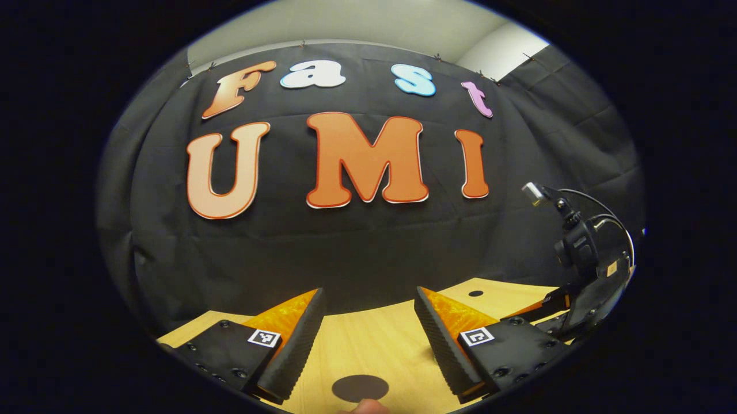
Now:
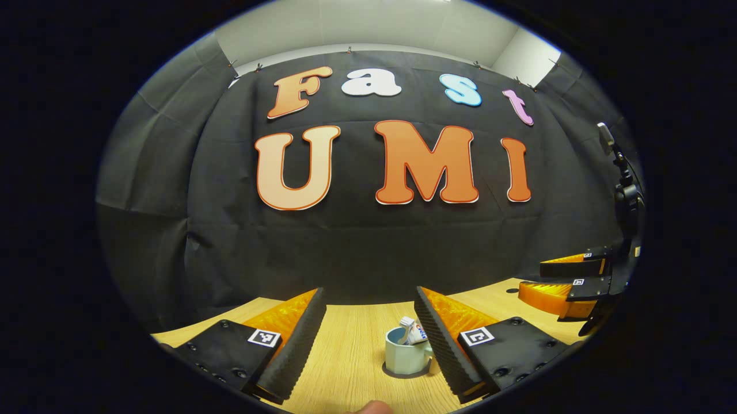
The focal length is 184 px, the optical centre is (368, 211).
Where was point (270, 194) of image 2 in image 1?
[199, 202]
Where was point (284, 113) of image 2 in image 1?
[218, 112]
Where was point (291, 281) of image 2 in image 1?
[235, 294]
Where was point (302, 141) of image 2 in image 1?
[230, 141]
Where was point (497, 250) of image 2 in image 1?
[453, 250]
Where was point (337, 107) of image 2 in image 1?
[271, 101]
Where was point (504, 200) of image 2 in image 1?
[459, 197]
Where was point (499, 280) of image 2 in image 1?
[458, 282]
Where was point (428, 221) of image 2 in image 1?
[370, 224]
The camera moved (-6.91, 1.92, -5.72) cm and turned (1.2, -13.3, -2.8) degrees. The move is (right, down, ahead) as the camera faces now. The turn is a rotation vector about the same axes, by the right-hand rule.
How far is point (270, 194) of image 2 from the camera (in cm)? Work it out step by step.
Same point in image 1: (199, 202)
Lens distortion: too large to triangulate
Depth by eye ≈ 50.7 cm
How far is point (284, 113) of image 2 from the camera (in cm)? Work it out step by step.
Same point in image 1: (218, 112)
Lens distortion: too large to triangulate
Depth by eye ≈ 53.9 cm
